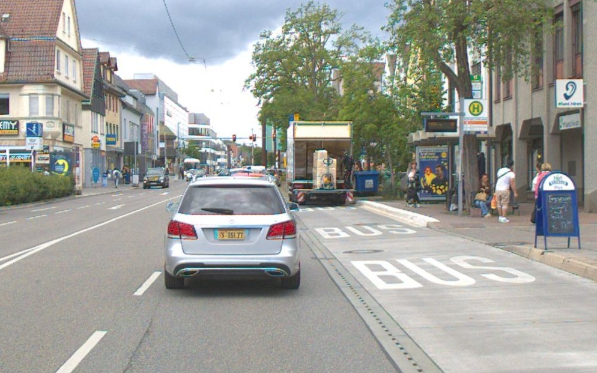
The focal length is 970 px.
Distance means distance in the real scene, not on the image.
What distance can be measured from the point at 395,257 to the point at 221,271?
5.97 metres

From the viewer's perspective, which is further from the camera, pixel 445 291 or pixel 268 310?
pixel 445 291

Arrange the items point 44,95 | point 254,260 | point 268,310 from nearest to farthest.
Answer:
point 268,310 → point 254,260 → point 44,95

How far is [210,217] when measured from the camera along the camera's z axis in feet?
39.0

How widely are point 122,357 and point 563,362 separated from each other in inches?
142

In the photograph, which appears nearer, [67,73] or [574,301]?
[574,301]

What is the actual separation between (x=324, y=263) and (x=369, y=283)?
2.99m

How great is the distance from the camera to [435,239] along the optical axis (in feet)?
67.2

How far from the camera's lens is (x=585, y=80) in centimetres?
2971

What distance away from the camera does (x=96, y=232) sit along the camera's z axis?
2357 cm

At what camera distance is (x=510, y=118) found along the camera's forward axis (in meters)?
38.8

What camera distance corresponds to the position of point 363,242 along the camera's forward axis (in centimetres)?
2101

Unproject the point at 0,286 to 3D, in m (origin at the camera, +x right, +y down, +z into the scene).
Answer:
(-4.02, 1.28, 12.85)

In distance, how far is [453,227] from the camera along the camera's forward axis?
24171 mm

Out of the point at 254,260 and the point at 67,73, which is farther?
the point at 67,73

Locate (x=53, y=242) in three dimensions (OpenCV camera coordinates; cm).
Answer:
(-520, 115, 2031)

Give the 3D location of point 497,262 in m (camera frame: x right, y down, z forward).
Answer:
(3.14, 1.15, 15.56)

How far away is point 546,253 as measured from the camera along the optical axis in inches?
617

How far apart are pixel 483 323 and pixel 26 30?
6048cm

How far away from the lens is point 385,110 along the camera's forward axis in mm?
46982

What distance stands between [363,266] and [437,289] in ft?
10.7

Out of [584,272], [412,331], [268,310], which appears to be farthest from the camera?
[584,272]

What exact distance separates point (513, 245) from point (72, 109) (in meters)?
59.0
